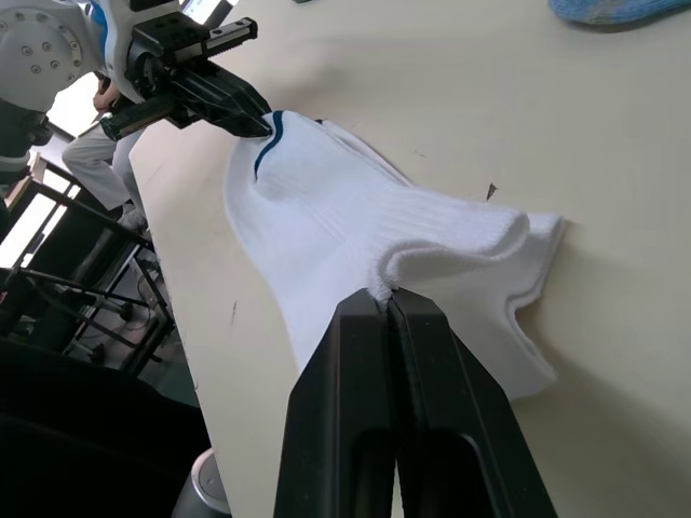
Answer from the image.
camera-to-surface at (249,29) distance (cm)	30.7
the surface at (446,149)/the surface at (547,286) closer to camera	surface at (547,286)
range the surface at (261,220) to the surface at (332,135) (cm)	6.0
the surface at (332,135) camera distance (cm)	22.7
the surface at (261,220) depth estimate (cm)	22.9
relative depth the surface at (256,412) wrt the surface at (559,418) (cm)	6.9
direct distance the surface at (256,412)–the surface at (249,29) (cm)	26.8
